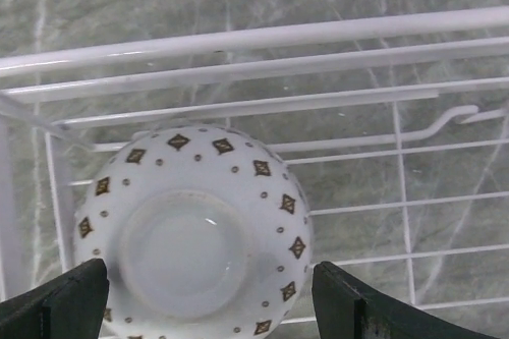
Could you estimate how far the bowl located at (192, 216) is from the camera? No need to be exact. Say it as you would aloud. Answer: Fifteen centimetres.
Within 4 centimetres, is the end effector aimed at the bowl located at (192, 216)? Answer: Yep.
